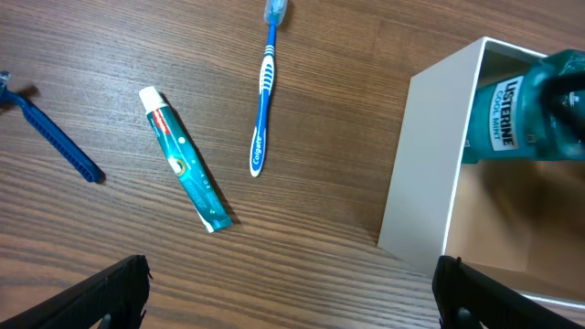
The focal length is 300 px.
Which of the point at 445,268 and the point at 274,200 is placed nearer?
the point at 445,268

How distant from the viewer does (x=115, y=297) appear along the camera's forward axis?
0.258ft

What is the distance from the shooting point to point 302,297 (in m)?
0.296

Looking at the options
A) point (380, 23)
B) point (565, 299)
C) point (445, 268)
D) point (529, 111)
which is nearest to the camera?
point (445, 268)

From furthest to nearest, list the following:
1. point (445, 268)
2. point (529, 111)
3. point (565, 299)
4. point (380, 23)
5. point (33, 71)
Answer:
1. point (380, 23)
2. point (33, 71)
3. point (565, 299)
4. point (529, 111)
5. point (445, 268)

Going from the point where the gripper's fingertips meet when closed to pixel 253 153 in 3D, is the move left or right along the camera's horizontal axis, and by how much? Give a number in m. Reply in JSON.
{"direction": "left", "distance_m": 0.036}

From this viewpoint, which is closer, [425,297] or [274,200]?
[274,200]

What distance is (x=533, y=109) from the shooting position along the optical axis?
0.206 meters

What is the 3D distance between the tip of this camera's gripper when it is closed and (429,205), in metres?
0.178

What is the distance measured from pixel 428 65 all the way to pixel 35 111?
1.263 feet

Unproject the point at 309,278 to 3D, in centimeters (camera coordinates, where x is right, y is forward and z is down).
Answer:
(1.7, 29.8, 11.3)

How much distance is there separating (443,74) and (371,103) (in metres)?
0.075

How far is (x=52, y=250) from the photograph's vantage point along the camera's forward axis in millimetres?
263

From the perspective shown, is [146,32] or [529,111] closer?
[529,111]

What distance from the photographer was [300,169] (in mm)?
299

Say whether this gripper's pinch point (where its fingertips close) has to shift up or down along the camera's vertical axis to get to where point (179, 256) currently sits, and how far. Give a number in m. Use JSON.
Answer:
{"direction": "down", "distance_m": 0.052}

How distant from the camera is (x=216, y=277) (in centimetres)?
28.4

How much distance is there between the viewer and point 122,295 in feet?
0.268

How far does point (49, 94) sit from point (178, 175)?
0.138m

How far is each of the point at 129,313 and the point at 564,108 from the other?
260mm

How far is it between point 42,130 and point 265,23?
0.741ft

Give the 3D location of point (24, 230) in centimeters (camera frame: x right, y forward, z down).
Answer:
(-23.8, 26.0, 5.8)

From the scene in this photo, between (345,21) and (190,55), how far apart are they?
16.2 cm

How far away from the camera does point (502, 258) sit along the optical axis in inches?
12.95

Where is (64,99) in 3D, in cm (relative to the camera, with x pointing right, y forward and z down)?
(-20.8, 26.7, -6.0)

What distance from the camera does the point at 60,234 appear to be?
26.5 cm

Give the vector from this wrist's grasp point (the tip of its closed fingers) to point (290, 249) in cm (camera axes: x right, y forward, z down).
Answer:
(-0.2, 20.0, 4.9)
